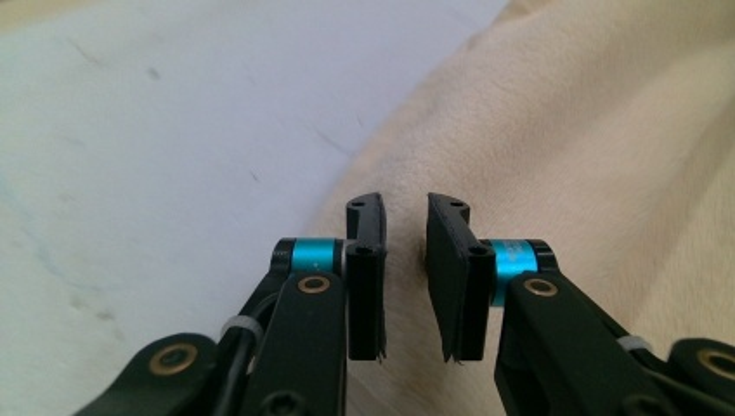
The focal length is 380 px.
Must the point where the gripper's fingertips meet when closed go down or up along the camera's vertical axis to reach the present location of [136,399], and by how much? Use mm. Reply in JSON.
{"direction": "down", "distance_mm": 17}

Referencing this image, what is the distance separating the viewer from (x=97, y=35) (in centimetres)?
24.0

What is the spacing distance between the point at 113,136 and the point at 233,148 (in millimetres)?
64

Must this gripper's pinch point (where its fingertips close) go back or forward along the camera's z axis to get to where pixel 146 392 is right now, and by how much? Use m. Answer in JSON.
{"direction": "back", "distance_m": 0.065}

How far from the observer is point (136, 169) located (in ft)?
0.61

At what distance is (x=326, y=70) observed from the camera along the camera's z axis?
0.23m

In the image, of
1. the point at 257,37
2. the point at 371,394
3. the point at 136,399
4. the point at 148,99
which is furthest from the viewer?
the point at 257,37

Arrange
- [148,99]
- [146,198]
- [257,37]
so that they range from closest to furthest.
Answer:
[146,198]
[148,99]
[257,37]

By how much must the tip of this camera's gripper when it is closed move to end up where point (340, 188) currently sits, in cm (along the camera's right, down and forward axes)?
(-2.3, -1.7, 7.1)

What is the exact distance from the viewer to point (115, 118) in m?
0.20

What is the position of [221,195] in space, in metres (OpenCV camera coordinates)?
(-0.071, -0.006, 0.182)

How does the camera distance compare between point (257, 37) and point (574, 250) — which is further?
point (257, 37)

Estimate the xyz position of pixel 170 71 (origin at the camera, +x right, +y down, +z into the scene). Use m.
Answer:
(-0.119, -0.082, 0.225)

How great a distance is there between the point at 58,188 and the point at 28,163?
24 mm

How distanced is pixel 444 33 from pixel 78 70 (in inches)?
9.10

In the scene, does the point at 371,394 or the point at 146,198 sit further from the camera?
the point at 146,198

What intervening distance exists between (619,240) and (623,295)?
26mm

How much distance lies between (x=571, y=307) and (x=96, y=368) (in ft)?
0.53

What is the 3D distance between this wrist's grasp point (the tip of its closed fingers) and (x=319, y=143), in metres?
0.10

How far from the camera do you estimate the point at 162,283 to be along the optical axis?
15.8 centimetres

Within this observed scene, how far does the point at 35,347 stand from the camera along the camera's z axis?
142 mm

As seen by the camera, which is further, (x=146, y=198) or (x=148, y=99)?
(x=148, y=99)

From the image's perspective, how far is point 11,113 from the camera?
0.20 metres

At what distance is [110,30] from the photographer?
24.3cm

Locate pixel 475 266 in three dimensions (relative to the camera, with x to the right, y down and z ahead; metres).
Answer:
(0.022, 0.012, 0.078)

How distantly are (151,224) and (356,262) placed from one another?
0.13 metres

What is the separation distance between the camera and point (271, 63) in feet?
0.77
